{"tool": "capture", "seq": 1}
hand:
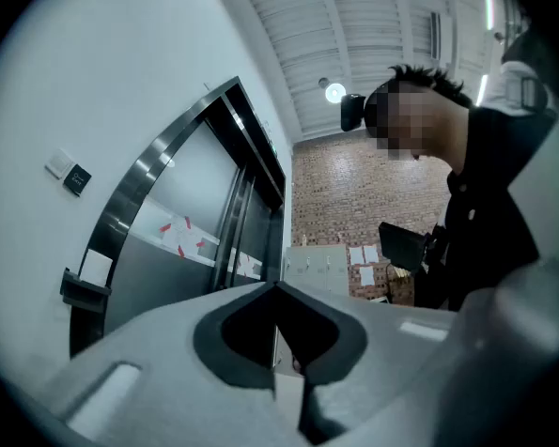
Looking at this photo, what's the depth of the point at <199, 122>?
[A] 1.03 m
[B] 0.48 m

[A] 1.03 m

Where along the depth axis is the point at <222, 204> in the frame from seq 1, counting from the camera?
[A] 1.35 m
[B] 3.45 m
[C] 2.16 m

[A] 1.35 m

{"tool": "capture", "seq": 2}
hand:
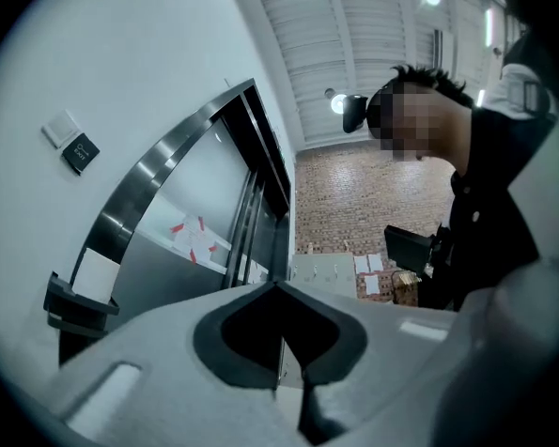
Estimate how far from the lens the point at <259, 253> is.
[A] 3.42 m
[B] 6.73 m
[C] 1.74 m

[C] 1.74 m

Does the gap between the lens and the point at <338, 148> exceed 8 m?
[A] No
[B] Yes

[A] No

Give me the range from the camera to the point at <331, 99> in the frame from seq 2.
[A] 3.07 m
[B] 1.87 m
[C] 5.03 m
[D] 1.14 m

[A] 3.07 m

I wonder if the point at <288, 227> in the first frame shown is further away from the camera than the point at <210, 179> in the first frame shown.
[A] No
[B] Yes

[B] Yes

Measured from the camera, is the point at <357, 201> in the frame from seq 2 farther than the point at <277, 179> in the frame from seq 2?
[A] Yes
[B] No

[A] Yes

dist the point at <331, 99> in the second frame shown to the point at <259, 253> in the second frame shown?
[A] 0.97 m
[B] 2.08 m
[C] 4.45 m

[C] 4.45 m

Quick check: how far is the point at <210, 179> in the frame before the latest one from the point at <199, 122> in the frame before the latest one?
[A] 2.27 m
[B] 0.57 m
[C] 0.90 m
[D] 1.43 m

[B] 0.57 m

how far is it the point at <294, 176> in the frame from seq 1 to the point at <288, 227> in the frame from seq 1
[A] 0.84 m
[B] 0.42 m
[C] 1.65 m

[C] 1.65 m

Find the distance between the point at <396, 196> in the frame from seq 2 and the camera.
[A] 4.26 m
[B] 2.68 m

[B] 2.68 m

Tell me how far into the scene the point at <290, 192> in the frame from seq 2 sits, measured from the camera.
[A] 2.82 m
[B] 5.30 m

[A] 2.82 m

